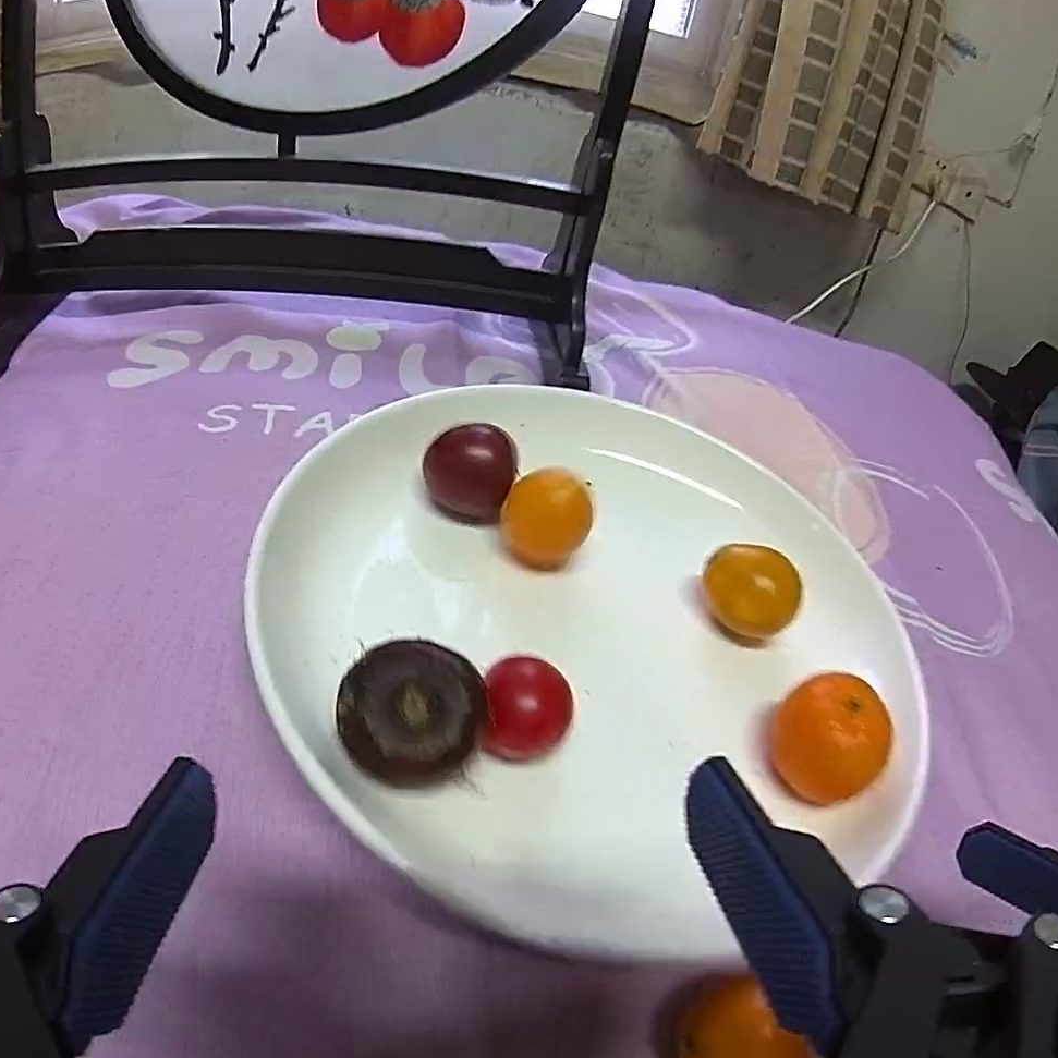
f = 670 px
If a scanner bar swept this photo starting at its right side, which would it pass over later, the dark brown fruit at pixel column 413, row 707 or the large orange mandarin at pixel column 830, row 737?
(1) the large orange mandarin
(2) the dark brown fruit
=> 2
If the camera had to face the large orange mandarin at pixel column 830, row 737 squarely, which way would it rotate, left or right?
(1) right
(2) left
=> 1
